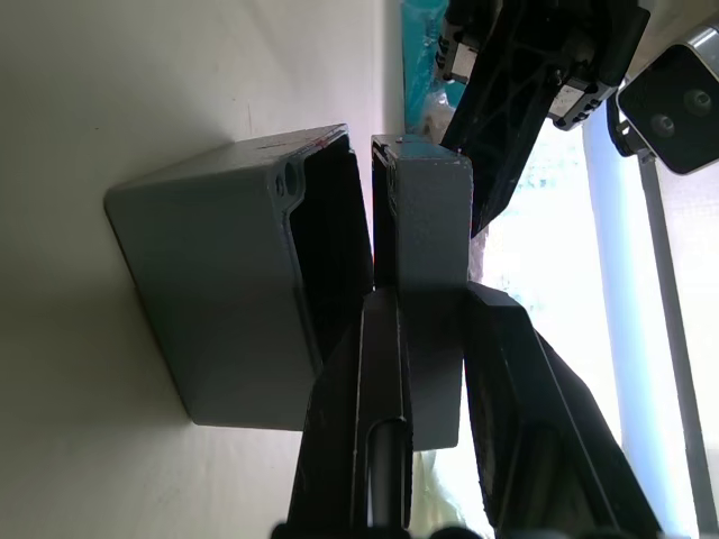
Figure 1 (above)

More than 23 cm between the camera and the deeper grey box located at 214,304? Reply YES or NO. NO
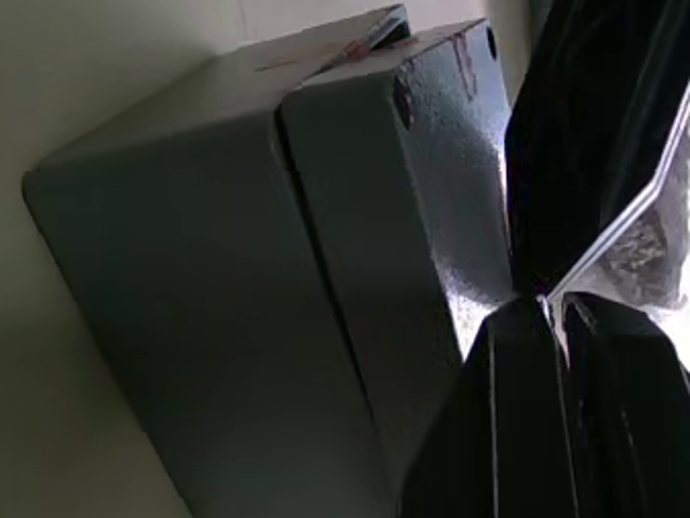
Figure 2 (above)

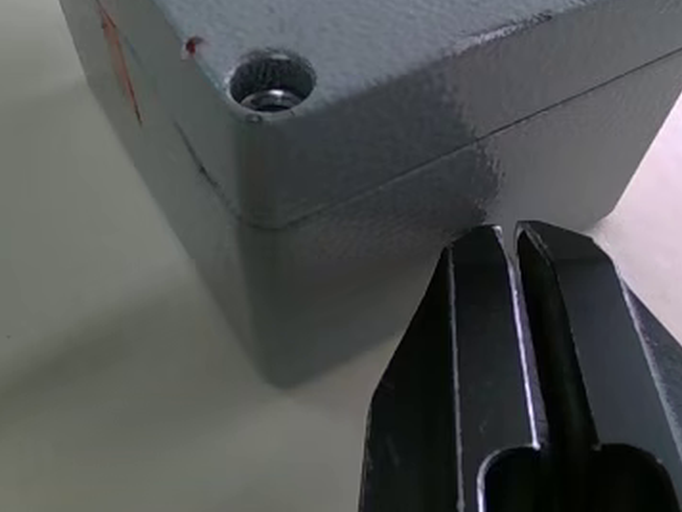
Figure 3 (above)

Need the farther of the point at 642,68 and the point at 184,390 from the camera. the point at 184,390
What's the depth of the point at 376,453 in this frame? 6.7 cm
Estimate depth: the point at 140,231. 12.7 cm
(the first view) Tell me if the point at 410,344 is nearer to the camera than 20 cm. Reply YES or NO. YES
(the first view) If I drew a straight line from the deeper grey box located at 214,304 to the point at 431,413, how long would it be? 5.7 cm
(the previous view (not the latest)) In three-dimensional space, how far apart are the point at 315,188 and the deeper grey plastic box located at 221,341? 2.7 cm
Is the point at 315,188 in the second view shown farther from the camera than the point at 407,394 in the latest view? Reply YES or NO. YES
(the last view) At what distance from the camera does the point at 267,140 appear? 6.7 cm
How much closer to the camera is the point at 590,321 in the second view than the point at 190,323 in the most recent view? 3.4 cm
